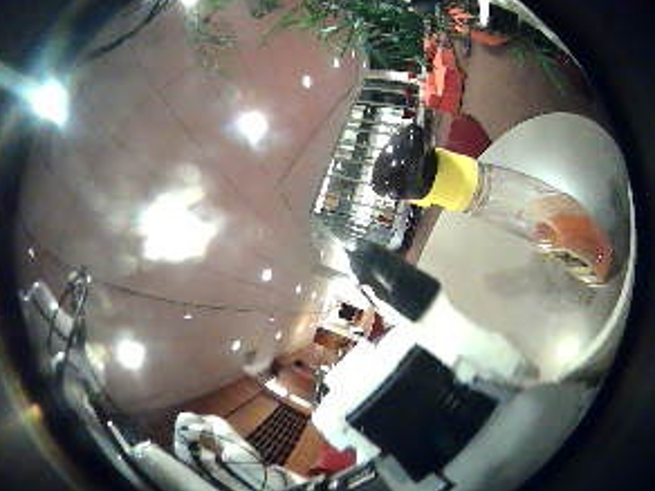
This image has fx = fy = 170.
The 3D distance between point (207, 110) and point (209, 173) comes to 2.6 feet.
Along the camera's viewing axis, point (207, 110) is 4.5 feet out.
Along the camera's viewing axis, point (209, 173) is 5.8 feet out.
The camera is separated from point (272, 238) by 11.0 feet.
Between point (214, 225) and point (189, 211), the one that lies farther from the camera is point (214, 225).
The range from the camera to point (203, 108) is 4.3 feet.
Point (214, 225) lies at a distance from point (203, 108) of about 5.0 feet.
